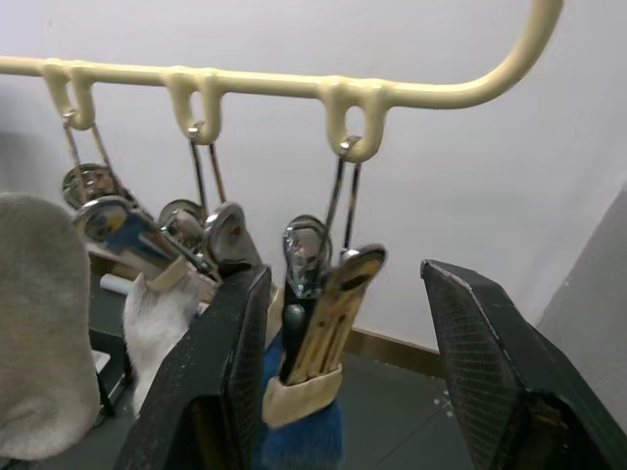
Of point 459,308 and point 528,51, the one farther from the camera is point 528,51.
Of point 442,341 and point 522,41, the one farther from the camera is point 522,41.
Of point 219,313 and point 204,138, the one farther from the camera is point 204,138.
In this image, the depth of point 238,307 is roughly 8 centimetres.
